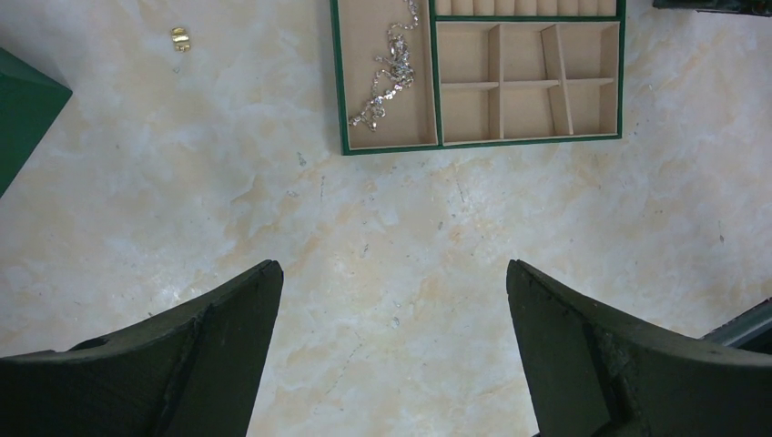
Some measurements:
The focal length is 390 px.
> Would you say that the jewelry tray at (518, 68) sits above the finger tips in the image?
yes
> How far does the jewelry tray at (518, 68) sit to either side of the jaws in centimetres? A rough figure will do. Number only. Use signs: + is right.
10
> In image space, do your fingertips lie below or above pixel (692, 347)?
above
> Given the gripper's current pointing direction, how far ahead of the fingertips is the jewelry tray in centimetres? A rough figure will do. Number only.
20
